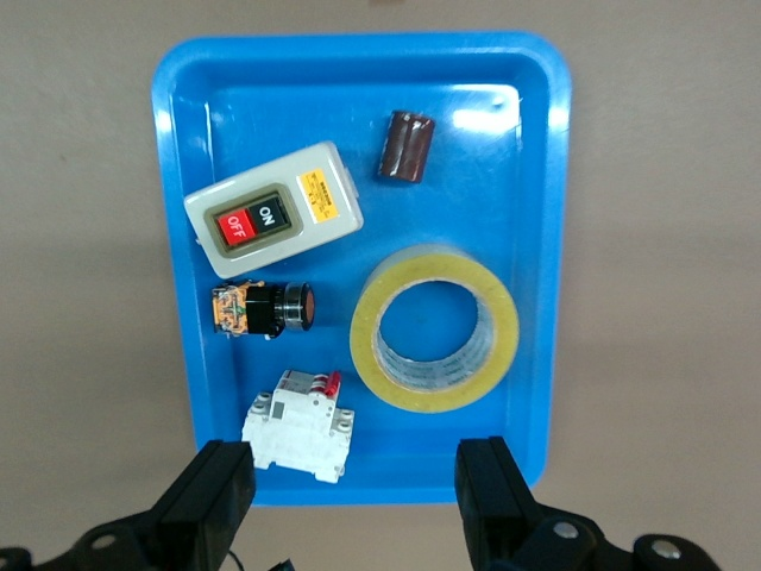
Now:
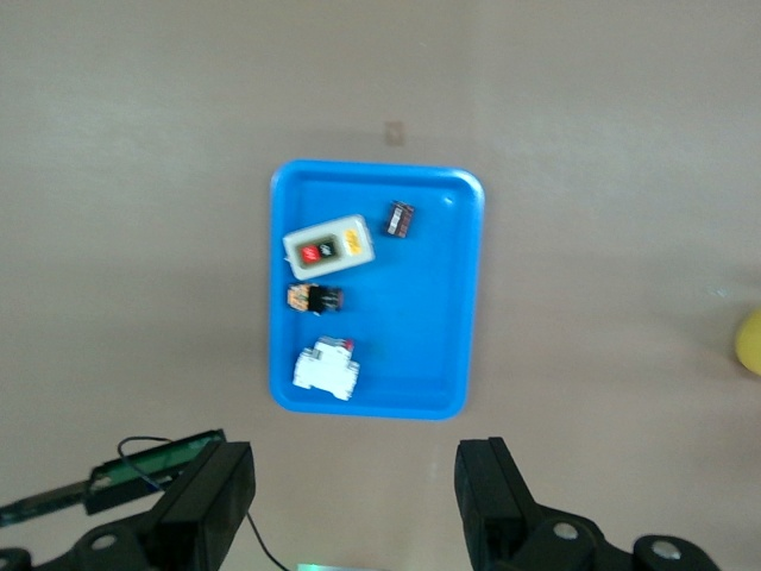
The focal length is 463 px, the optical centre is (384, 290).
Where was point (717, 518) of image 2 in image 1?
out of view
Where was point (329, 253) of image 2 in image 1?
[276, 223]
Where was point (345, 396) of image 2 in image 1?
[333, 476]
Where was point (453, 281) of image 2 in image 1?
[512, 256]
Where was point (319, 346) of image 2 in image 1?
[279, 396]
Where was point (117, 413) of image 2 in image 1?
out of view
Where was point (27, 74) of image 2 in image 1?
out of view
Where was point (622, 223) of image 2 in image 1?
out of view
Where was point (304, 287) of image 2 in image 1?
[238, 290]
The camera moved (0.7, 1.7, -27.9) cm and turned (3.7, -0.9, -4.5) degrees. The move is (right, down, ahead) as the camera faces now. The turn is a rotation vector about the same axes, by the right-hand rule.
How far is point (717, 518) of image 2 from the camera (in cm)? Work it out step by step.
In image 1: out of view, so can't triangulate
Estimated depth ≈ 67.5 cm
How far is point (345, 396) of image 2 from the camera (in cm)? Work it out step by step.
In image 1: (333, 476)
Lens distortion: small
Without the rotation = (333, 476) rotated by (-3.7, 0.9, 4.5) degrees = (323, 507)
Shift in y = 507 - 396 = 111 px
Pixels from centre = 507 - 290 = 217 px
Depth = (focal length * move down - pixels from centre * move ahead) / shift = (463 * 1.7 - 217 * (-27.9)) / 111 = (787.1 - (-6054.3)) / 111 = 6841.4 / 111 = 61.6 cm
